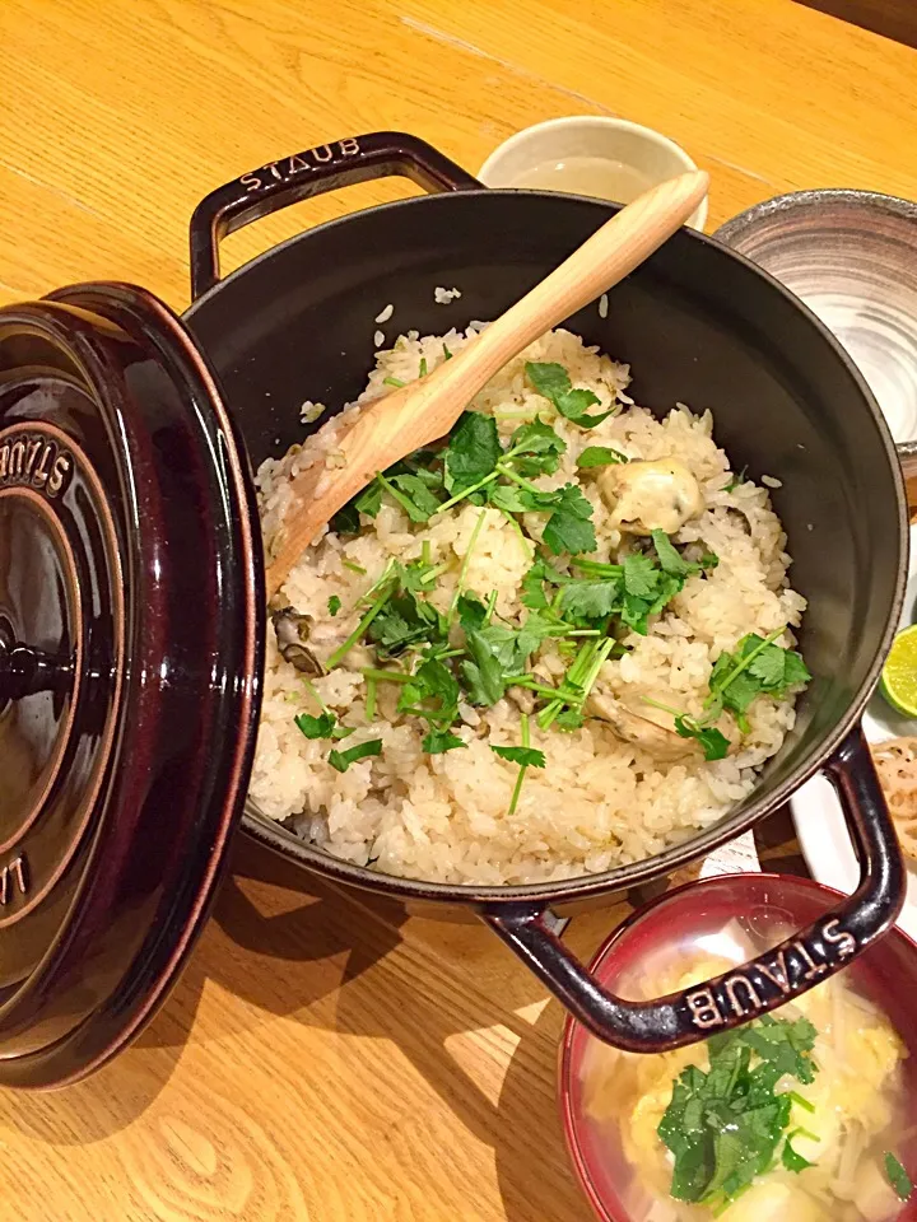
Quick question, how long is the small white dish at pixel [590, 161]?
roughly 84 mm
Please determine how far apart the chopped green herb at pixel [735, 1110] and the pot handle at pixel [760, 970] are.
roughly 91 mm
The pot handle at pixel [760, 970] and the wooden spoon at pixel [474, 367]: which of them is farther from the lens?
the wooden spoon
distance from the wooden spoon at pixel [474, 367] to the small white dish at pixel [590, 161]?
roughly 159 mm
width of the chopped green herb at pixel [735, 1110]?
roughly 48 mm
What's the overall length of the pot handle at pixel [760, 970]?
roughly 96 mm
